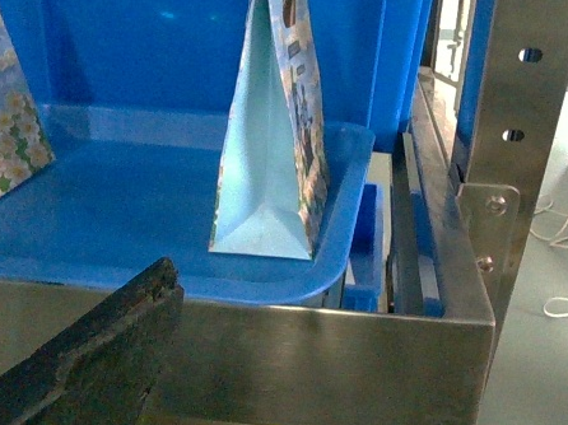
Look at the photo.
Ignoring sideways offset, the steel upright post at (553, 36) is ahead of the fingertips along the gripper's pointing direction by 21.2 centimetres.
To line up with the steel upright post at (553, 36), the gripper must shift right.
